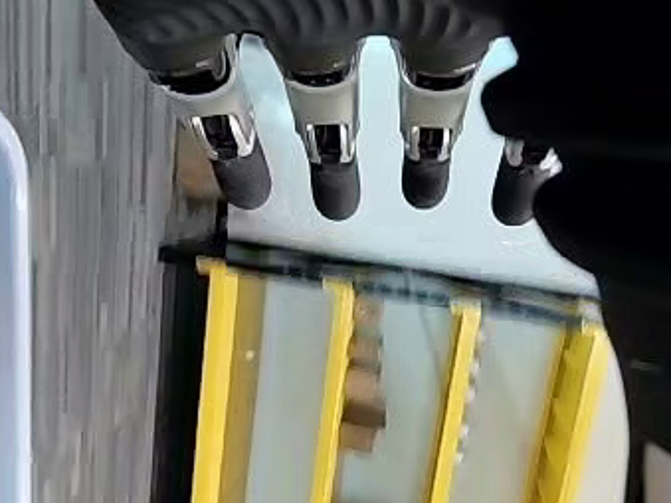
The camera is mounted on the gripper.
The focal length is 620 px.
**Question:** What's the depth of pixel column 286, row 18 in this frame? Answer in cm. Roughly is fine.
**Answer:** around 9 cm

**Question:** From where the camera sits, does pixel column 181, row 48 lie nearer than pixel column 349, row 193? Yes or no?
**Answer:** yes

**Question:** More than 10 cm between the camera and pixel column 614, row 294? Yes or no?
**Answer:** no

**Question:** what depth is pixel column 189, row 84 at
Answer in cm. Roughly is fine.
**Answer:** around 14 cm

**Question:** For this photo, is pixel column 422, row 135 or pixel column 198, row 103 closer to the camera?
**Answer:** pixel column 198, row 103

**Question:** distance from pixel column 189, row 84 to pixel column 422, row 135? Answer in cm. Roughly is fine.
**Answer:** around 6 cm

**Question:** Can you measure pixel column 614, row 294 to pixel column 198, row 103? Answer in cm. Roughly is fine.
**Answer:** around 11 cm

**Question:** How much distance lies between pixel column 349, row 193 and pixel column 181, row 48, point to point? Answer in cm. Roughly is fine.
**Answer:** around 11 cm

